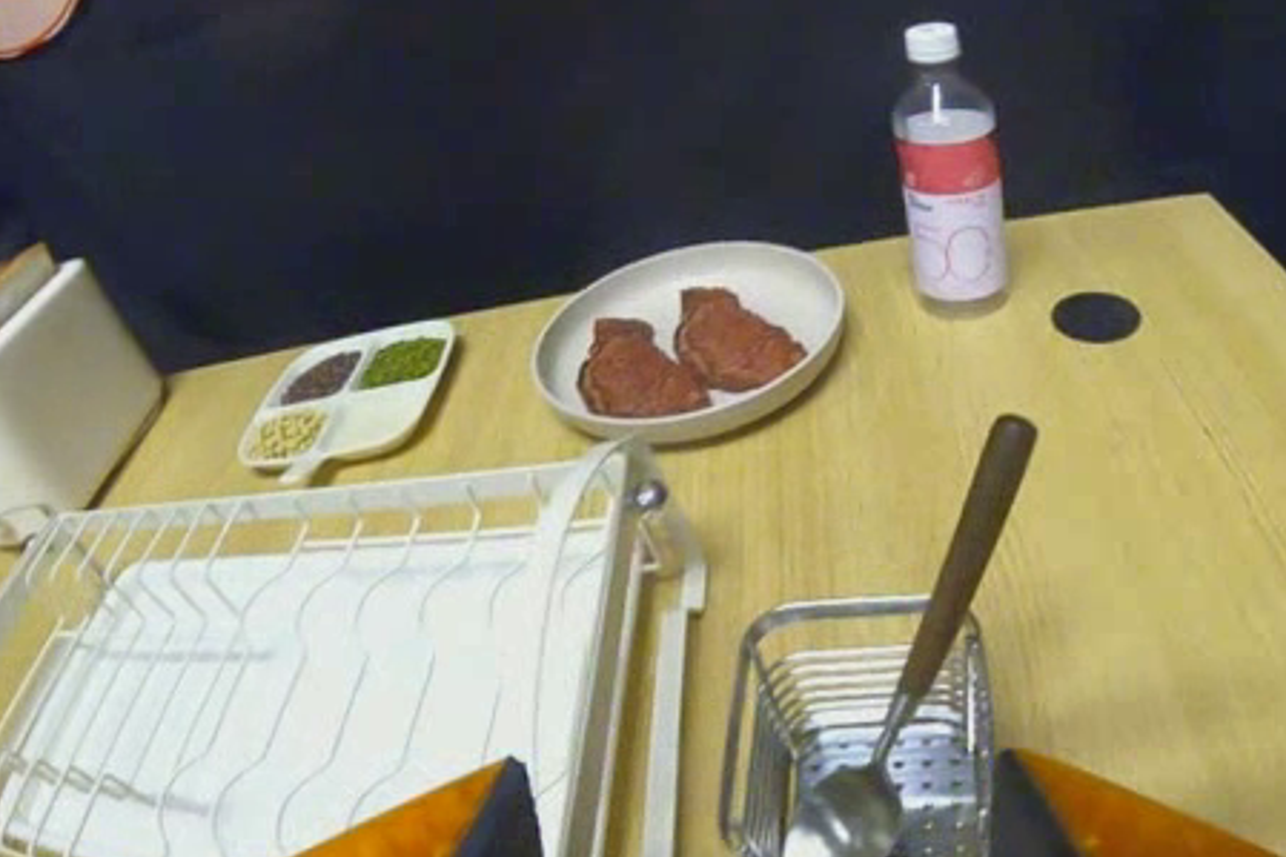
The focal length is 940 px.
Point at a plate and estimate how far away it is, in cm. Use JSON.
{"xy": [783, 276], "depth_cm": 60.8}
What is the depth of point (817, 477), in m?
0.464
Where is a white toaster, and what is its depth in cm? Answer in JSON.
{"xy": [18, 419], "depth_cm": 51.4}
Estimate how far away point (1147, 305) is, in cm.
52.2
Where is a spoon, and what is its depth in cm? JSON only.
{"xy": [846, 826], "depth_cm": 25.8}
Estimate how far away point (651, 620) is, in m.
0.398
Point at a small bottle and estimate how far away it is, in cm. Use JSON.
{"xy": [946, 110], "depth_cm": 47.9}
